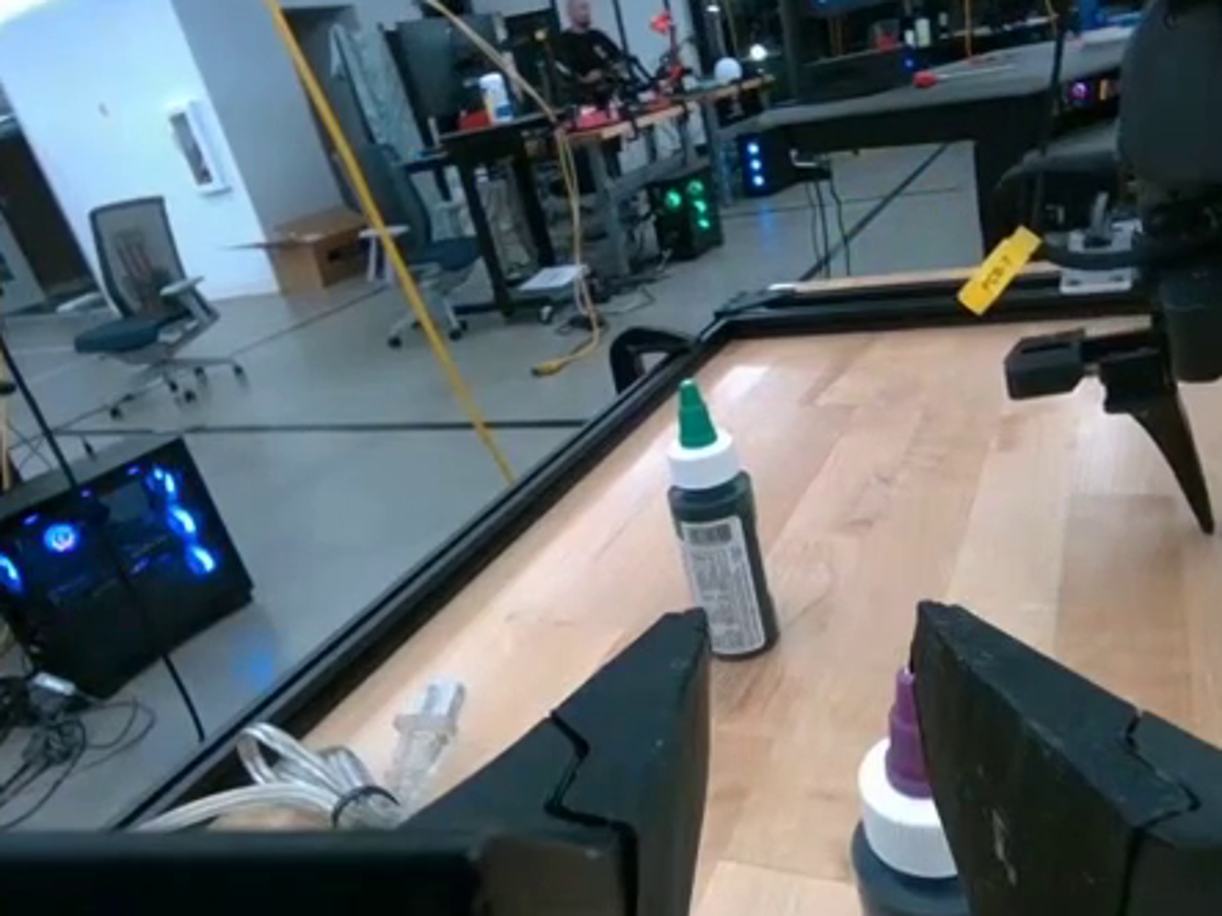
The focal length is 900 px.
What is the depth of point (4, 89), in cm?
487.1
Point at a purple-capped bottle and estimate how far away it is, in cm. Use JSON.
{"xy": [908, 826], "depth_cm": 20.8}
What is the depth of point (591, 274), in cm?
433.2
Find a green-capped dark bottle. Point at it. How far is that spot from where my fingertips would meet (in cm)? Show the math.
Where the fingertips would meet: at (804, 628), depth ≈ 11.0 cm
Green-capped dark bottle: at (715, 533), depth ≈ 36.0 cm
Ahead = object depth - fingertip depth = 36.0 - 11.0 = 25.0 cm
Right of the fingertips ≈ -1.3 cm
Down from the fingertips ≈ 0.6 cm
Distance = √(ahead² + right² + down²) = √(25.0² + (-1.3)² + 0.6²) = 25.0 cm
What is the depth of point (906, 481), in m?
0.504
